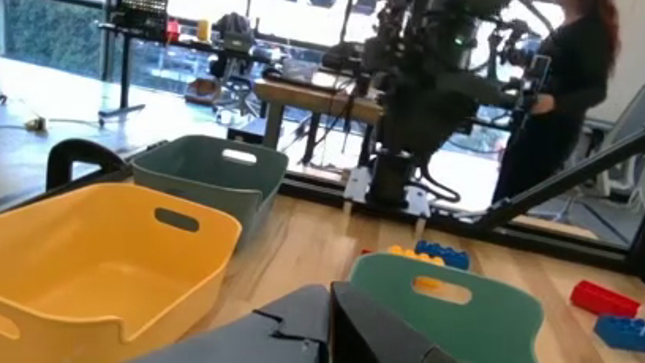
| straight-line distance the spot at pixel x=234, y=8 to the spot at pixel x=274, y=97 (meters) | 2.21 |
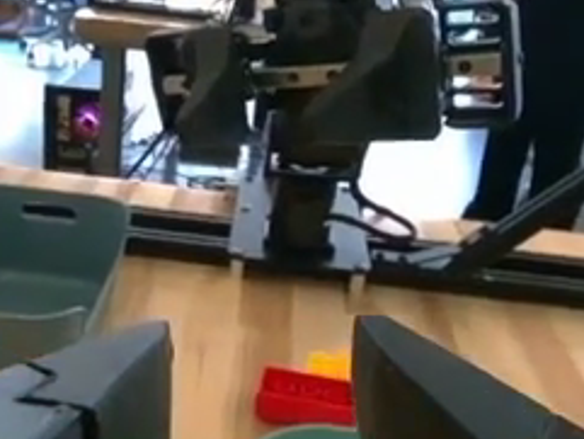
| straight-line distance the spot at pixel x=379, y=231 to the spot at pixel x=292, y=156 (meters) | 0.11 |
